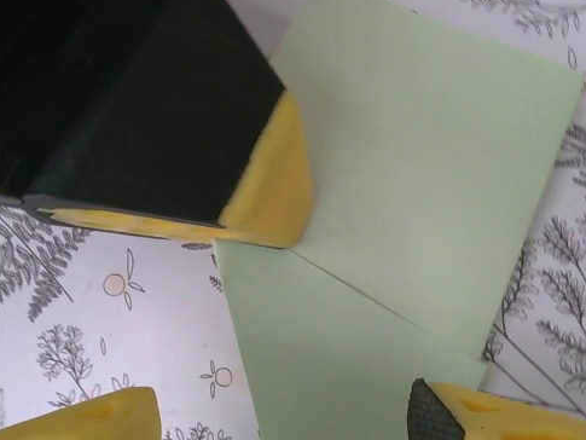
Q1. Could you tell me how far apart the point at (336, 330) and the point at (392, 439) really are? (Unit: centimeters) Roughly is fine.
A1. roughly 3 cm

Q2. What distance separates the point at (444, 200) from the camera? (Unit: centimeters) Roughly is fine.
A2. The point at (444, 200) sits about 16 cm away.

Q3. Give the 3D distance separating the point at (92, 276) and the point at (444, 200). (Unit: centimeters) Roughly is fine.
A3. About 13 cm apart.

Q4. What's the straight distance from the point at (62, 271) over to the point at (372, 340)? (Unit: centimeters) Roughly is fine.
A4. Around 11 cm.

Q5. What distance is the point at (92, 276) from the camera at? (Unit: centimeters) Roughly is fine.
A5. Estimated at 17 cm.

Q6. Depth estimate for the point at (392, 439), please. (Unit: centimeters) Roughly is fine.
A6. Its depth is about 13 cm.

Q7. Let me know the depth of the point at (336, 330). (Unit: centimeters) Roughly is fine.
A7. I'd estimate 15 cm.

